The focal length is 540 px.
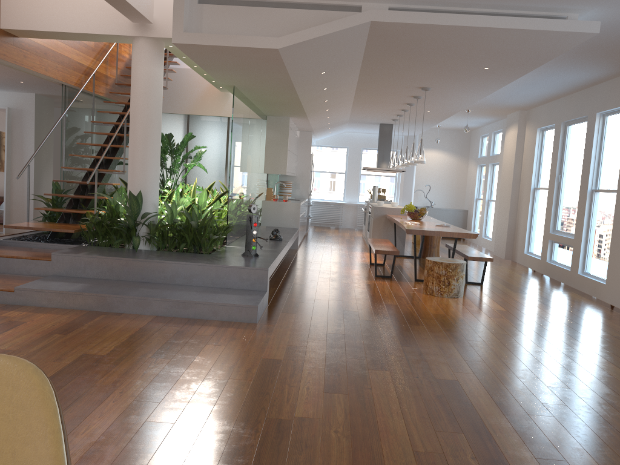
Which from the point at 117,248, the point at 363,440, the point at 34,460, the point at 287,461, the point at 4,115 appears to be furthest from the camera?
the point at 4,115

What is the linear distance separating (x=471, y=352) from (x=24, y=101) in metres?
8.25

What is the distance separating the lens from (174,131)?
997 centimetres

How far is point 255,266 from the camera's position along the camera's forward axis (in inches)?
201

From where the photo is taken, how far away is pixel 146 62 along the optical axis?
219 inches

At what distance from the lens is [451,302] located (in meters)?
5.85

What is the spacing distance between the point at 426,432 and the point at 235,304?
220 cm

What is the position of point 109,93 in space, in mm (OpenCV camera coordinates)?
(-3102, -2148, 8299)

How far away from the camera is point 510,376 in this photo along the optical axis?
360 centimetres

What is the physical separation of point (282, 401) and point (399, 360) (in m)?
1.14

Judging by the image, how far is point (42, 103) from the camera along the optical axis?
9.12 metres

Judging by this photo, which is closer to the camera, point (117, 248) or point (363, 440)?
point (363, 440)

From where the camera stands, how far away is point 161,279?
16.8 feet

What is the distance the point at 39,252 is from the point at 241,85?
9.34 ft

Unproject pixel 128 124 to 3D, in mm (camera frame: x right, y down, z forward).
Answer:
(-2554, -1517, 7538)

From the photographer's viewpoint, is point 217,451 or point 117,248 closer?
point 217,451

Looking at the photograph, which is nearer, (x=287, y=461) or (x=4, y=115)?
(x=287, y=461)

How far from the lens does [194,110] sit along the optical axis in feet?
32.2

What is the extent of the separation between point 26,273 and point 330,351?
125 inches

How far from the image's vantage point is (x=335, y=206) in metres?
14.3

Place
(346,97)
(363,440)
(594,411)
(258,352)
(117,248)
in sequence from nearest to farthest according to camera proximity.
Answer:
(363,440), (594,411), (258,352), (117,248), (346,97)

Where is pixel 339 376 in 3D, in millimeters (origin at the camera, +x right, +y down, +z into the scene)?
(186, 913, 3394)

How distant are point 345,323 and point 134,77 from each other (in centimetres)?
335
